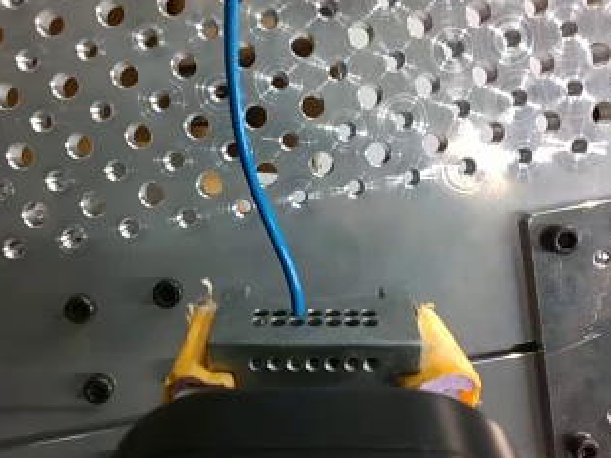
Input: how far the surface at (476, 352) from the surface at (592, 111)
Use cm. Tell me briefly.
Output: Somewhere around 9.5 cm.
Input: Report the depth value at the surface at (456, 282). Use cm. Tell me briefly.
Output: Maybe 21.4 cm.
Input: For this image, is the surface at (592, 111) less than 10 cm away from the camera?
Output: no
Input: Give an estimate of the distance between the surface at (433, 185) and the surface at (118, 215). Use cm. Answer in a sentence.
Output: They're about 11.0 cm apart.
Input: How far away does the surface at (476, 352) sit from the point where this was shot? Use cm. Answer in a sentence.
Output: I'd say 21.9 cm.
Input: Range to the surface at (48, 341)? Use cm. Tell me briefly.
Output: 20.9 cm from the camera.
Input: What is the direct line distance between the surface at (48, 258) and the surface at (456, 282)? Use cm. Tell me briefly.
Output: Approximately 14.5 cm.
Input: How far away does the surface at (118, 215) sit from the point where this was shot? Use cm. Tell me briefly.
Output: 20.5 cm.
